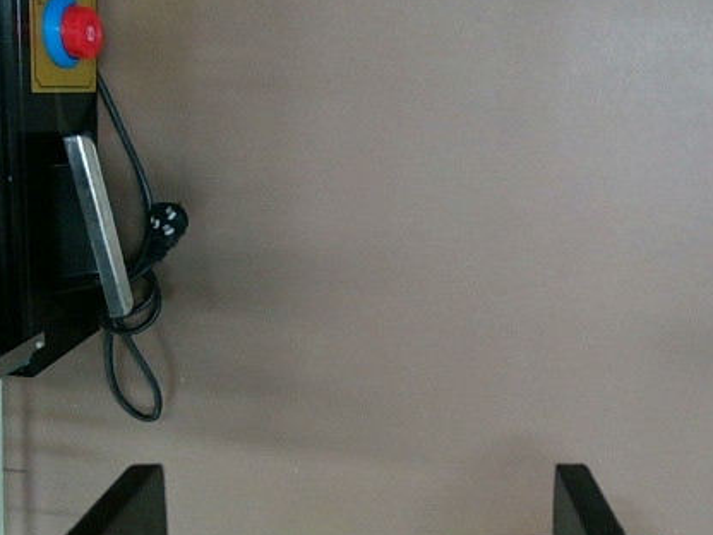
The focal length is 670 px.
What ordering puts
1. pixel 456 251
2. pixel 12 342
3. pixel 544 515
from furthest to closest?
1. pixel 544 515
2. pixel 456 251
3. pixel 12 342

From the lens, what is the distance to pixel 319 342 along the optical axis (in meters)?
0.652

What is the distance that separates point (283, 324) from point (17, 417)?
29.5 centimetres

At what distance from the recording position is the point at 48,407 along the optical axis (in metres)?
0.711

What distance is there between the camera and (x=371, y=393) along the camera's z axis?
0.658 m

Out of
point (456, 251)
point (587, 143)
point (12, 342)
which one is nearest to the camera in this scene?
point (12, 342)

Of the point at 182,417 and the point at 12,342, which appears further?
the point at 182,417

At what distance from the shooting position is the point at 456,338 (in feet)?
2.077

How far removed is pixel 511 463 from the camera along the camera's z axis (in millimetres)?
659

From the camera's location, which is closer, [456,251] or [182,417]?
[456,251]

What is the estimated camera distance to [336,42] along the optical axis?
577mm

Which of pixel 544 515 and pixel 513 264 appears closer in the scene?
pixel 513 264

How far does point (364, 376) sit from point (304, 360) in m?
0.060

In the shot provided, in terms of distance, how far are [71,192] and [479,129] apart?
340 mm

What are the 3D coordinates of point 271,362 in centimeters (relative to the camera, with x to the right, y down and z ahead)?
(-8.0, 9.2, 66.4)

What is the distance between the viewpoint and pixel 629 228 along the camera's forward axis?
582 millimetres

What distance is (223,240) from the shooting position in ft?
2.097

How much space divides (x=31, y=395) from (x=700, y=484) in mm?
677

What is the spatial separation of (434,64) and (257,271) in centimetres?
25.2

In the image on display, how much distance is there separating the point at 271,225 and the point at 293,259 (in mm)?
38

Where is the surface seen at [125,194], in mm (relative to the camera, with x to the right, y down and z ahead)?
(-210, -68, 636)

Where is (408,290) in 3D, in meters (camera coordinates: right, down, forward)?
(0.050, 0.021, 0.627)

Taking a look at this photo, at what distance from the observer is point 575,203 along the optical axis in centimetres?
58.4
